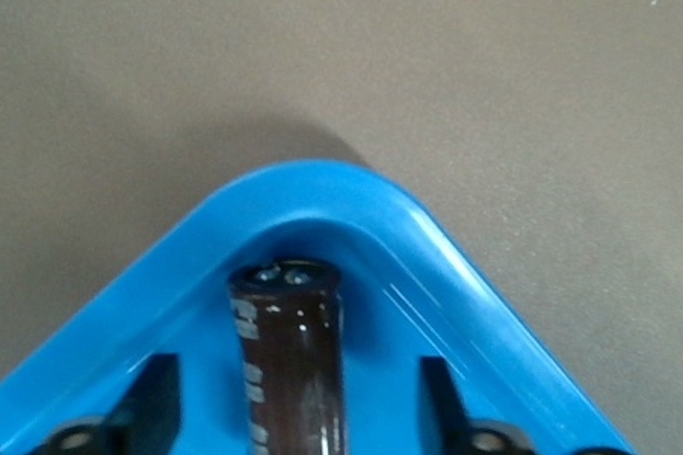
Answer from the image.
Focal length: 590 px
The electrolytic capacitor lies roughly 2.7 centimetres from the fingertips.
